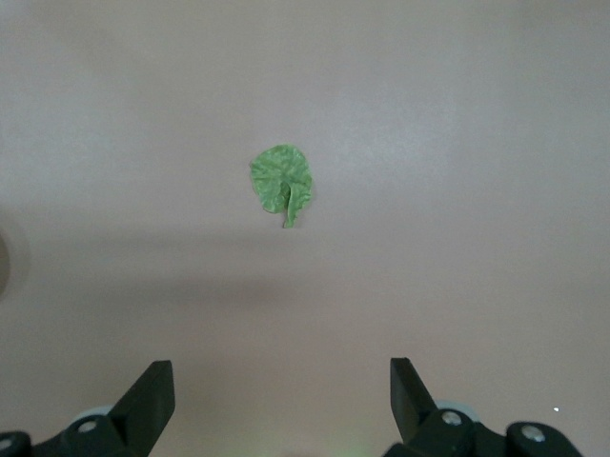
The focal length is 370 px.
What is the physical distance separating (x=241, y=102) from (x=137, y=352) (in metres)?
0.486

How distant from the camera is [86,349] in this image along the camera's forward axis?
673mm

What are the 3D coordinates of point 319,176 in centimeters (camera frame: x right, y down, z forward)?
(2.1, -9.0, 62.5)

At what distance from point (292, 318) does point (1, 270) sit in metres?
0.530

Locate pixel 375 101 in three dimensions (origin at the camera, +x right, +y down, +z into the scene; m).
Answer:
(0.112, -0.213, 0.607)

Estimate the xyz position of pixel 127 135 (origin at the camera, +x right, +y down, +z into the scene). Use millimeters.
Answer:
(-306, -161, 623)

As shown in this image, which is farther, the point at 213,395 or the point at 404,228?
the point at 213,395

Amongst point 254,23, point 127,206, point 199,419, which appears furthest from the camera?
point 199,419

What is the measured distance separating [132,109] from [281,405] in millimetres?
584

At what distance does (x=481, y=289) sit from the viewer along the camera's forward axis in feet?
2.110

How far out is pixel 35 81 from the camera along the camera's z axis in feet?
2.015

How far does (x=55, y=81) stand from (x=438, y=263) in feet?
2.365

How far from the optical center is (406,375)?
132 millimetres

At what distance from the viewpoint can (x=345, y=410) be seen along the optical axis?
0.677 m

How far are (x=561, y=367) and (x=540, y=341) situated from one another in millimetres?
65

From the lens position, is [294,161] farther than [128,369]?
No

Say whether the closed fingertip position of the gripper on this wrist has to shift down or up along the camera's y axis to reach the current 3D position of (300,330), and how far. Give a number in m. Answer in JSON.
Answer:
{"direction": "down", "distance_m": 0.121}

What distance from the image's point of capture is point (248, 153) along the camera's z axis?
62.2cm

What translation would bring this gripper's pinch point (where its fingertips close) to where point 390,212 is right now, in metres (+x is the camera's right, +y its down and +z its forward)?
(0.153, -0.089, 0.466)

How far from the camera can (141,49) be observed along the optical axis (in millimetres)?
604

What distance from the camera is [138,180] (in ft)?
2.073

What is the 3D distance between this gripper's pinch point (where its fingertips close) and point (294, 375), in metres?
0.547

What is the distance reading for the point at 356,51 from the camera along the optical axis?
59.8 cm

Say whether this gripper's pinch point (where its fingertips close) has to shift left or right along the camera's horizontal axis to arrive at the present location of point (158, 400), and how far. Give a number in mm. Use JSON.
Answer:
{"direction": "left", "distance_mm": 44}

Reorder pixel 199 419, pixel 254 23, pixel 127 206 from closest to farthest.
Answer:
pixel 254 23, pixel 127 206, pixel 199 419

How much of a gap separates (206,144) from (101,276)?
11.96 inches
